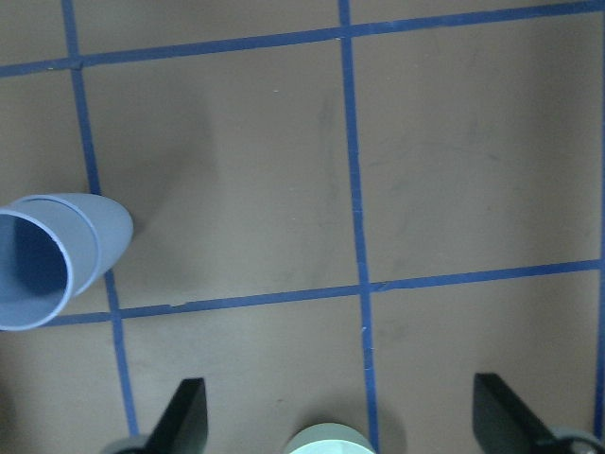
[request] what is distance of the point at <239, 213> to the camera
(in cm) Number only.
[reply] 41.5
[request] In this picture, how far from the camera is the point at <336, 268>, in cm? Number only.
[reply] 42.5
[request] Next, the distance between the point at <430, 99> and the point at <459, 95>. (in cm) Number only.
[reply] 2.7
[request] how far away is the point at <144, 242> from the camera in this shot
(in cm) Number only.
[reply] 41.9
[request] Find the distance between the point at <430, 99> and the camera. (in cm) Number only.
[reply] 40.0
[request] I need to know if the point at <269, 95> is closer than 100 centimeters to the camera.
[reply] yes
